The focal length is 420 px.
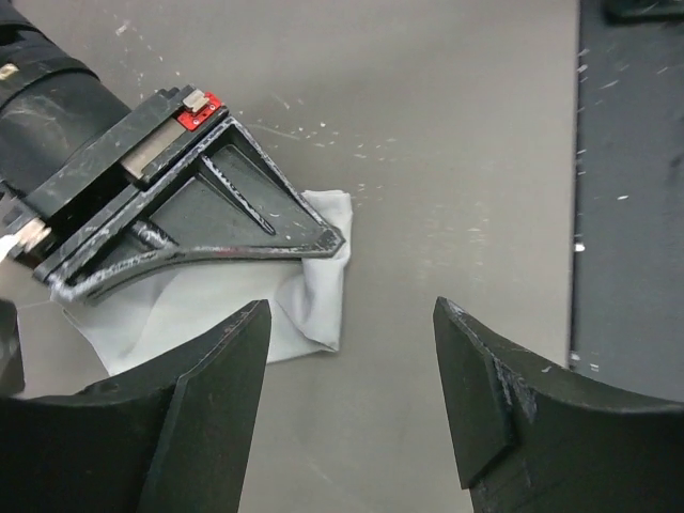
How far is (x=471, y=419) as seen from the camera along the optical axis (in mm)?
102

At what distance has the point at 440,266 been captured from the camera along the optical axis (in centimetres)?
21.7

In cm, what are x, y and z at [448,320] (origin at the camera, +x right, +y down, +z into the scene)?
(3.0, 1.9, 12.6)

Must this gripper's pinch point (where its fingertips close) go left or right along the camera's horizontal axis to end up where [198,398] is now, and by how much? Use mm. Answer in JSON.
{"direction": "left", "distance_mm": 31}

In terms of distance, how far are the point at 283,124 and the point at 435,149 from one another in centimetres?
9.5

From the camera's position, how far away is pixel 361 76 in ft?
0.84

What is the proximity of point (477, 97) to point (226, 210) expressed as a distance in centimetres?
15.3

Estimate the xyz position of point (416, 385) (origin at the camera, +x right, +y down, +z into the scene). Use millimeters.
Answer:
(34, 63, 206)

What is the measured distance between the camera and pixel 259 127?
26.2cm

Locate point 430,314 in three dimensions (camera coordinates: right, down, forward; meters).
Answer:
(0.042, 0.029, 0.213)

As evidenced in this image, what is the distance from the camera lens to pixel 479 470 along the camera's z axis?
96 millimetres

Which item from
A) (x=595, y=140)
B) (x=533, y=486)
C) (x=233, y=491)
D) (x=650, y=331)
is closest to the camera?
(x=533, y=486)

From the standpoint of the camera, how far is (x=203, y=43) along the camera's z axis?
28.9 centimetres

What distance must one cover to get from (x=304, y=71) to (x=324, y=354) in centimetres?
17.7

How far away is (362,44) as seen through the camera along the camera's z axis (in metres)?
0.26

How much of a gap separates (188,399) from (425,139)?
19.9 centimetres

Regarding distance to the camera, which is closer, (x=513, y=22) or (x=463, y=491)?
(x=463, y=491)

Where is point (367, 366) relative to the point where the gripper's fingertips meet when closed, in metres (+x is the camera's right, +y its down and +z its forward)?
(0.009, 0.036, 0.064)

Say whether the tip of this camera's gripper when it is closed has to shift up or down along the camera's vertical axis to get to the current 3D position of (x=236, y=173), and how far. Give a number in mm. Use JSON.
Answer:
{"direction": "up", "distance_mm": 58}

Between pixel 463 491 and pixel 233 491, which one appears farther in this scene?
pixel 463 491

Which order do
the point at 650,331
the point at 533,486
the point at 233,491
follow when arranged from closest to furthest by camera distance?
the point at 533,486 → the point at 233,491 → the point at 650,331

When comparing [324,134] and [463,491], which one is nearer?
[463,491]

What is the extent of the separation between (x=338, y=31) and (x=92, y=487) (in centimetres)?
27.8

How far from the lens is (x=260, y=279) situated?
9.30 inches

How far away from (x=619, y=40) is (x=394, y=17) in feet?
0.42

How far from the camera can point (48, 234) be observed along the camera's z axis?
0.469 feet

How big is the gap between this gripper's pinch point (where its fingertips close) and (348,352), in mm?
73
